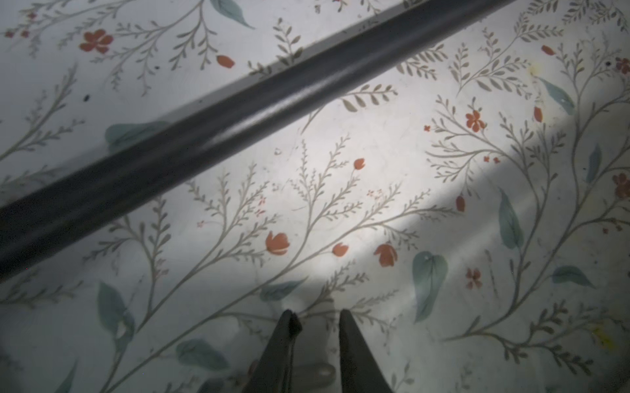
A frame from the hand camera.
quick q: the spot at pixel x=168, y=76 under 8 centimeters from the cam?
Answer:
No.
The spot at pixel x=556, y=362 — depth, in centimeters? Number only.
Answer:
11.6
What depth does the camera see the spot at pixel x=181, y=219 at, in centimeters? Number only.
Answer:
10.4
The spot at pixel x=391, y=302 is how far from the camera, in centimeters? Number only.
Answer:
11.0
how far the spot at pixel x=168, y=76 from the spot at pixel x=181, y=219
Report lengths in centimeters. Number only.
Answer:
7.2
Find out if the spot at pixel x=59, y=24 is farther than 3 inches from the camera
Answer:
Yes.
